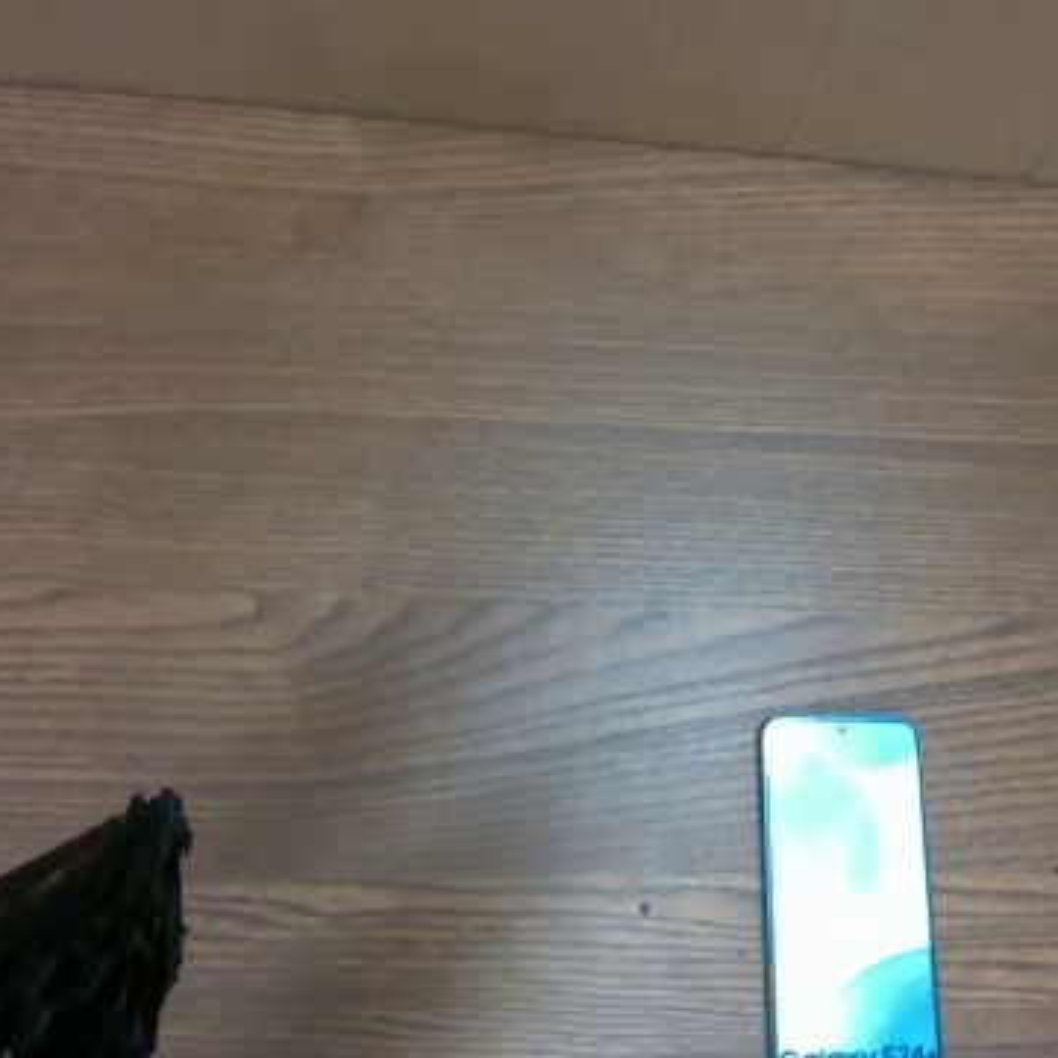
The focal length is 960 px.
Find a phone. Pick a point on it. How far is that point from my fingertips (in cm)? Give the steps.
Where the fingertips would meet: pixel (637, 868), depth ≈ 9.5 cm
Phone: pixel (841, 765), depth ≈ 43.8 cm
Forward = object depth - fingertip depth = 43.8 - 9.5 = 34.3 cm
Right of the fingertips ≈ 9.1 cm
Down from the fingertips ≈ 7.4 cm
Total distance = √(forward² + right² + down²) = √(34.3² + 9.1² + 7.4²) = 36.2 cm
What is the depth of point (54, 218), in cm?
46.1
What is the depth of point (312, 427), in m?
0.45
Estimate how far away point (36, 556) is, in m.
0.42
